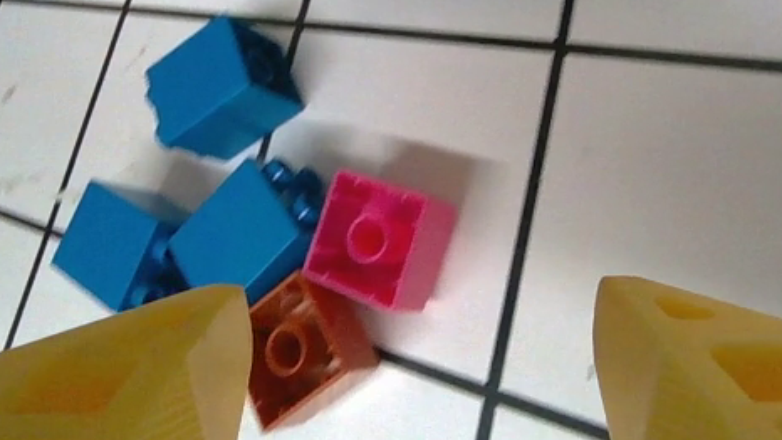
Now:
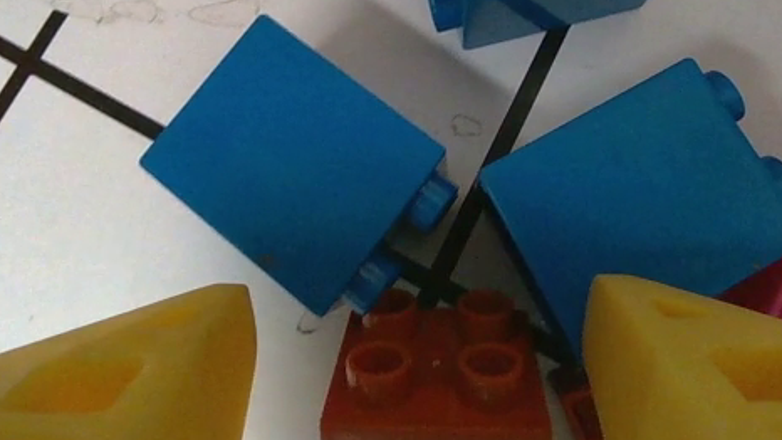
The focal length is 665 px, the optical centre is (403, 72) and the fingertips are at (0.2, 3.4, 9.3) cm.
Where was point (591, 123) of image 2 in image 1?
[210, 205]
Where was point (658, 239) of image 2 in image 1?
[238, 253]
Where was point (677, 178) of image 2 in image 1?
[247, 224]
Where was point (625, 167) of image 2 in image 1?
[225, 223]
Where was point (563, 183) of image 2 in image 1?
[201, 237]
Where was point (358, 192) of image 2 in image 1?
[124, 259]
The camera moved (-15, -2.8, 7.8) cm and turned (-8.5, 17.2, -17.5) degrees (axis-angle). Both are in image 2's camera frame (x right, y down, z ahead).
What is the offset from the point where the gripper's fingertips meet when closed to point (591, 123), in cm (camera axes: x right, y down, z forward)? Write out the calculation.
Match in image 1: (210, 205)
Lens distortion: small
With the camera's turn undone = (210, 205) rotated by (8.5, -17.2, 17.5) degrees = (-50, 12)
Disparity in x = -50 - 591 = -641 px
Pixels from centre = -50 - 403 = -453 px
Depth = (focal length * move right - pixels from centre * move ahead) / disparity = (665 * (-15) - (-453) * 7.8) / (-641) = (-9975 - (-3533.4)) / (-641) = -6441.6 / (-641) = 10.0 cm
Right of the camera = (x - centre x) * depth / focal length = (591 - 403) * 10.0 / 665 = 2.8 cm
Down from the camera = (y - centre y) * depth / focal length = (123 - 72) * 10.0 / 665 = 0.8 cm
Offset = (right, down, depth) - fingertips = (2.8, 0.8, 10.0) - (0.2, 3.4, 9.3) = (2.6, -2.6, 0.7) cm
Would closing now pinch that exact spot? no
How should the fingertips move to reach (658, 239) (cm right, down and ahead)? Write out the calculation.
Match in image 1: (238, 253)
Lens distortion: small
With the camera's turn undone = (238, 253) rotated by (8.5, -17.2, 17.5) degrees = (-28, 72)
Disparity in x = -28 - 658 = -686 px
Pixels from centre = -28 - 403 = -431 px
Depth = (focal length * move right - pixels from centre * move ahead) / disparity = (665 * (-15) - (-431) * 7.8) / (-686) = (-9975 - (-3361.8)) / (-686) = -6613.2 / (-686) = 9.6 cm
Right of the camera = (x - centre x) * depth / focal length = (658 - 403) * 9.6 / 665 = 3.7 cm
Down from the camera = (y - centre y) * depth / focal length = (239 - 72) * 9.6 / 665 = 2.4 cm
Offset = (right, down, depth) - fingertips = (3.7, 2.4, 9.6) - (0.2, 3.4, 9.3) = (3.5, -1.0, 0.3) cm
Would closing now pinch that exact spot? maybe
